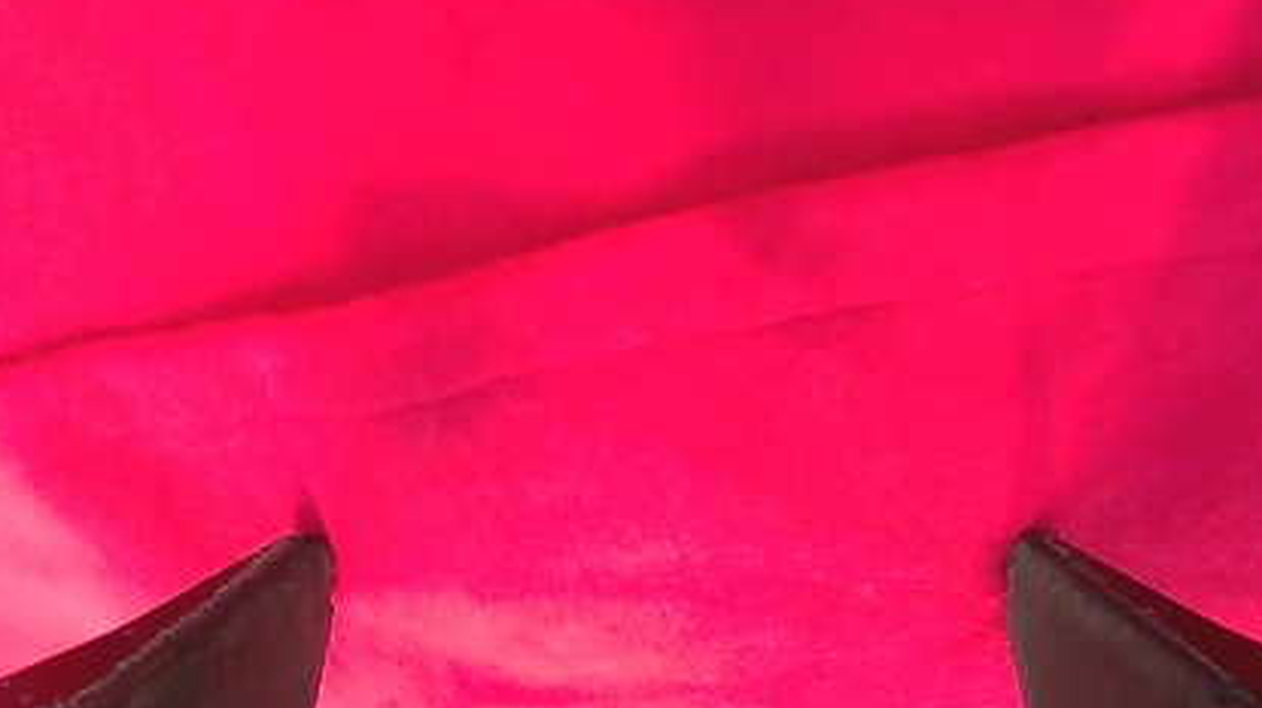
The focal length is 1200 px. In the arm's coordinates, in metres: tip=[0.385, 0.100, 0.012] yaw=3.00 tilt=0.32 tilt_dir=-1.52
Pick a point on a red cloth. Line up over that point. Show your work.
Red cloth: at (710, 153)
Going straight down, the gripper lands at: (664, 566)
Offset right in the image ≈ 0.005 m
Offset up in the image ≈ 0.052 m
Image right, in the arm's axes = (cos(yaw), sin(yaw)) = (cos(3.00), sin(3.00)) = (-0.990, 0.141)
Image up, in the arm's axes = (-sin(yaw), cos(yaw)) = (-0.141, -0.990)
Move = offset right × image right + offset up × image up = 0.005 × (-0.990, 0.141) + 0.052 × (-0.141, -0.990) = (-0.012, -0.051) m
New position = tip + move = (0.385, 0.100) + (-0.012, -0.051) = (0.373, 0.049) m
Length of the move = √((-0.012)² + (-0.051)²) = 0.052 m
Lined up to begin with (within 0.02 m)? 0.052 ≥ 0.02, so no
